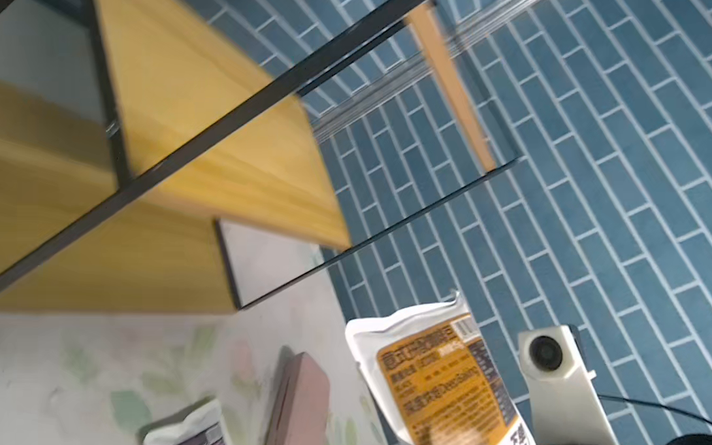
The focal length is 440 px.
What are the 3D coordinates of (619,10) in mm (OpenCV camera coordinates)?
(452, -341, 735)

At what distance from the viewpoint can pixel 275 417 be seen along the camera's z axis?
51.2 cm

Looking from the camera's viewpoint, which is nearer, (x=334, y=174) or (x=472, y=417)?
(x=472, y=417)

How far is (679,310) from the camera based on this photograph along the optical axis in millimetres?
650

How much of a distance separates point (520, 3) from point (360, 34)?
73.1 centimetres

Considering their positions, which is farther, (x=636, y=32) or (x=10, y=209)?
(x=636, y=32)

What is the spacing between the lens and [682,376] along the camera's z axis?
0.640 metres

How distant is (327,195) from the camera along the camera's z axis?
47.9 cm

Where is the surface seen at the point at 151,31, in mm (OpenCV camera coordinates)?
(-142, -124, 301)

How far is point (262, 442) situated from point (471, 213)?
0.492 meters

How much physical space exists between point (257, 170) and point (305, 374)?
0.992ft

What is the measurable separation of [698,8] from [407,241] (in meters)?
0.594

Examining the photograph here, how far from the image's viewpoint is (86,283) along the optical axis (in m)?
0.372

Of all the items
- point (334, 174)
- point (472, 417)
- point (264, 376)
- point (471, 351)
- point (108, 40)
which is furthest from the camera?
point (334, 174)

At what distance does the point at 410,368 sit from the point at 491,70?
0.725 meters

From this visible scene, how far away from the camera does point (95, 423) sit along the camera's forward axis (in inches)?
13.51

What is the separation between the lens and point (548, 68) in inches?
30.27

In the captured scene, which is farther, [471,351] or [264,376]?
[264,376]

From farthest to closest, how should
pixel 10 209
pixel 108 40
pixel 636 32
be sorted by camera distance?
1. pixel 636 32
2. pixel 10 209
3. pixel 108 40

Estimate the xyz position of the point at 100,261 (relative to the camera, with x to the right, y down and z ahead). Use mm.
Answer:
(-225, 31, 391)

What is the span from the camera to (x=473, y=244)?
78.1cm

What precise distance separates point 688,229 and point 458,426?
2.132 ft

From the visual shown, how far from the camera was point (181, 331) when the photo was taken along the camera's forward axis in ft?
1.493
